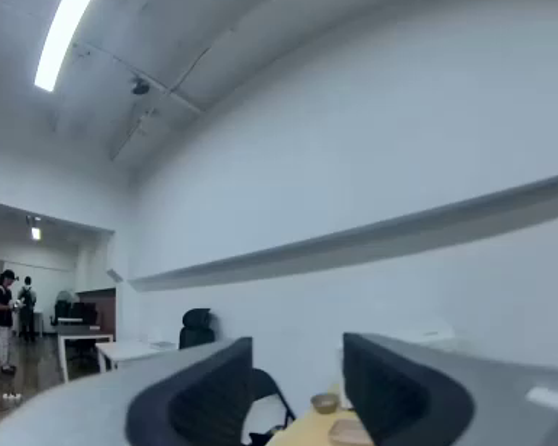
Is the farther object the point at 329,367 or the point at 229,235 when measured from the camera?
the point at 229,235

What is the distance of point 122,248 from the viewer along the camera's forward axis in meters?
2.722

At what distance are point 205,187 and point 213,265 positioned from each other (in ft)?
2.264

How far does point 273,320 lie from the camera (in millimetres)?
1365

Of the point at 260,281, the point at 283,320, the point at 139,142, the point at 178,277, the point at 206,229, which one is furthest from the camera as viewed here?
the point at 139,142

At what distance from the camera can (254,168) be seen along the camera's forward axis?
1.566 m

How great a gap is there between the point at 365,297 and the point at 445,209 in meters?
0.611

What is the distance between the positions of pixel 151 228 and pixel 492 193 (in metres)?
2.943

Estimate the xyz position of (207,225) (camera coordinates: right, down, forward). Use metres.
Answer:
(-0.574, 0.016, 1.727)

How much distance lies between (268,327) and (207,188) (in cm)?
123.8

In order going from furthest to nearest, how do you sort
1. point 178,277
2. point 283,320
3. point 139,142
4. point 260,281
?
point 139,142
point 178,277
point 260,281
point 283,320

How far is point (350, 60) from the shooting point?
131.3 cm

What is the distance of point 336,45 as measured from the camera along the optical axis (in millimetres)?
1419

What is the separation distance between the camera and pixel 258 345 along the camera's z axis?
1.374 m

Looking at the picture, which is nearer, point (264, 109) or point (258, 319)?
point (258, 319)

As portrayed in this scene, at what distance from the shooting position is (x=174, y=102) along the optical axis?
2125 millimetres

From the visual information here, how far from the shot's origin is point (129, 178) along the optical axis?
305.8cm

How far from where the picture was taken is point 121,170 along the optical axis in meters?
2.967

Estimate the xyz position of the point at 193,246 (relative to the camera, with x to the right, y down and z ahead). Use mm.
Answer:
(-725, 200, 1784)

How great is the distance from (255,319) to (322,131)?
52.64 inches

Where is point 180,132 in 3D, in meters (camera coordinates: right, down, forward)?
(-1.256, -1.156, 2.562)

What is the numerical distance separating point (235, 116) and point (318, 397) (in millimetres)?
2153

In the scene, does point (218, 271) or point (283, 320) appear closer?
point (283, 320)
